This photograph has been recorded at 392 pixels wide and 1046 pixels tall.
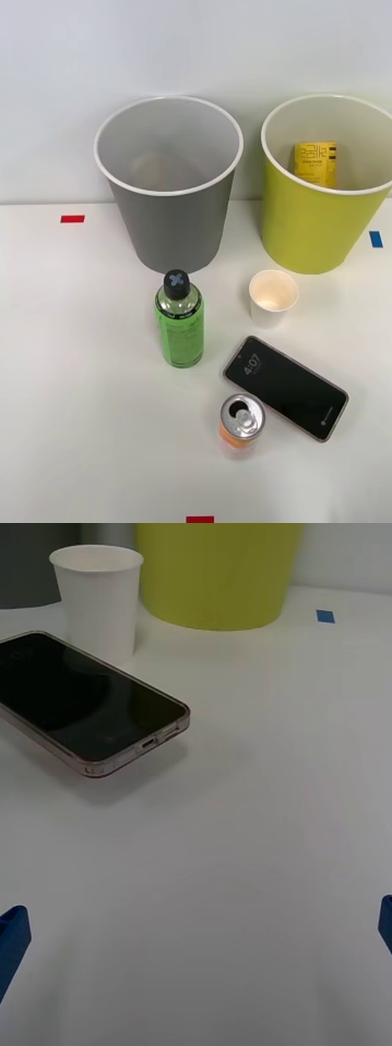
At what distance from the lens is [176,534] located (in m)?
0.423

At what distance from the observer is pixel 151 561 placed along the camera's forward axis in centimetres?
46.1

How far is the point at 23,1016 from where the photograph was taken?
181 mm

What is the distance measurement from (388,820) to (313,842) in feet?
0.174

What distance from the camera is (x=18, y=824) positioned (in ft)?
0.844

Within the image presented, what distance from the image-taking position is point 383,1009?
19.1 centimetres

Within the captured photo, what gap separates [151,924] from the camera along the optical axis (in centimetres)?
21.5

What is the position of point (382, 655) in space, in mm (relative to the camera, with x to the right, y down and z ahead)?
(184, -127, 459)

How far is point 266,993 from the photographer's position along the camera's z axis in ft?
0.635

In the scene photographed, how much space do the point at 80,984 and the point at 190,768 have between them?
0.495 ft

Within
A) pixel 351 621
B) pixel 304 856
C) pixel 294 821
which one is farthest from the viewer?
pixel 351 621

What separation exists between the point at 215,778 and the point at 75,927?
128 millimetres

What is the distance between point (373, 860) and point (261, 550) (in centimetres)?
31.7

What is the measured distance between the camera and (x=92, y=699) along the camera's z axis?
0.947ft

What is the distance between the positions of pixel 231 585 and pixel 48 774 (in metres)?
0.273

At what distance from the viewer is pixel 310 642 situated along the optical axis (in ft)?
1.548

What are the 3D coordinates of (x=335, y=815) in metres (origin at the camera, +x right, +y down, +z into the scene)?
(0.082, 0.018, 0.278)

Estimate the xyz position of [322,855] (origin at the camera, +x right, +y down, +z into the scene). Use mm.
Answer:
(68, 38, 253)

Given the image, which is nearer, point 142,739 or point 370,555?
point 142,739

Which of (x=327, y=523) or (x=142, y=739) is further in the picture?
(x=327, y=523)

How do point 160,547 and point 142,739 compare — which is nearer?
point 142,739

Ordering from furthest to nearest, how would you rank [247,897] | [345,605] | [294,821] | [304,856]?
[345,605], [294,821], [304,856], [247,897]

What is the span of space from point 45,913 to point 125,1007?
0.191 ft
